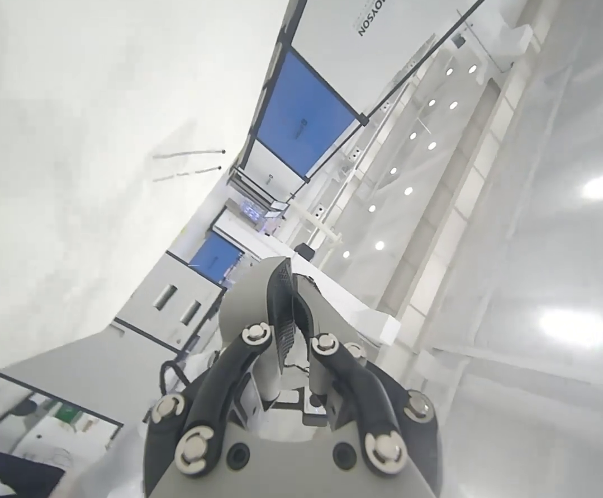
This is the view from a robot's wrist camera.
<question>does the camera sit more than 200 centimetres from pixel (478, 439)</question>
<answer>Yes</answer>
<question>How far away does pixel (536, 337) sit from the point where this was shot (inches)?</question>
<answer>Around 128.6 inches</answer>
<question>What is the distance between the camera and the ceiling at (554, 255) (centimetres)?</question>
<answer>Around 360.9 centimetres</answer>
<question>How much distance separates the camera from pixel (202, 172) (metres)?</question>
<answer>Around 0.521 metres</answer>
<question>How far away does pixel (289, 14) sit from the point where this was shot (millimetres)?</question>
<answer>Around 2001 millimetres</answer>
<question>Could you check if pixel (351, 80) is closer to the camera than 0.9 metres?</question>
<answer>No</answer>
